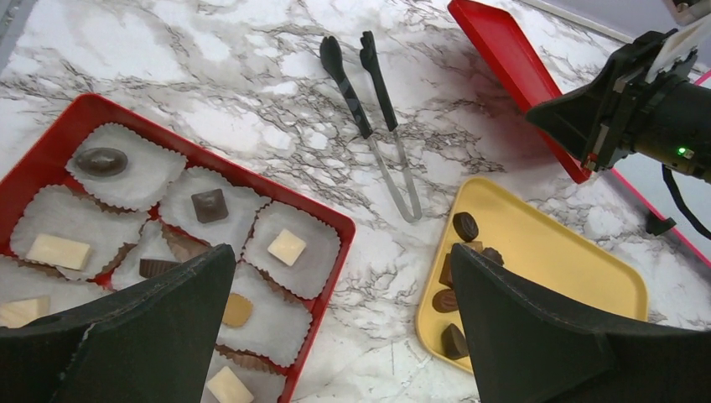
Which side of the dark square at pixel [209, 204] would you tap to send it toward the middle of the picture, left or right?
Left.

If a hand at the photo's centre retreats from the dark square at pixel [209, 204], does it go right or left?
Right.

